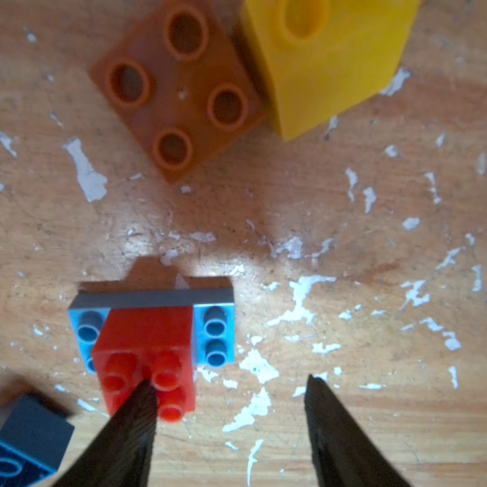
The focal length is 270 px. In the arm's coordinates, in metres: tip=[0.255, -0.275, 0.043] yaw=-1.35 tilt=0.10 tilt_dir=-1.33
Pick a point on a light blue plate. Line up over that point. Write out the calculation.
Light blue plate: at (214, 338)
Spot straight below the gripper: (222, 350)
Offset right in the image ≈ -0.002 m
Offset up in the image ≈ 0.008 m
Image right, in the arm's axes = (cos(yaw), sin(yaw)) = (cos(-1.35), sin(-1.35)) = (0.219, -0.976)
Image up, in the arm's axes = (-sin(yaw), cos(yaw)) = (0.976, 0.219)
Move = offset right × image right + offset up × image up = -0.002 × (0.219, -0.976) + 0.008 × (0.976, 0.219) = (0.007, 0.004) m
New position = tip + move = (0.255, -0.275) + (0.007, 0.004) = (0.262, -0.271) m
Length of the move = √(0.007² + 0.004²) = 0.008 m
Lined up to begin with (within 0.02 m)? 0.008 < 0.02, so yes
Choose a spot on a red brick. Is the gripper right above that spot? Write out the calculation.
Red brick: at (147, 358)
Spot straight below the gripper: (222, 350)
Offset right in the image ≈ -0.026 m
Offset up in the image ≈ 0.014 m (measured parallel to the ground, though from here the point appears below the landing spot)
Image right, in the arm's axes = (cos(yaw), sin(yaw)) = (cos(-1.35), sin(-1.35)) = (0.219, -0.976)
Image up, in the arm's axes = (-sin(yaw), cos(yaw)) = (0.976, 0.219)
Move = offset right × image right + offset up × image up = -0.026 × (0.219, -0.976) + 0.014 × (0.976, 0.219) = (0.008, 0.028) m
New position = tip + move = (0.255, -0.275) + (0.008, 0.028) = (0.263, -0.247) m
Length of the move = √(0.008² + 0.028²) = 0.029 m
Lined up (within 0.02 m)? 0.029 ≥ 0.02, so no
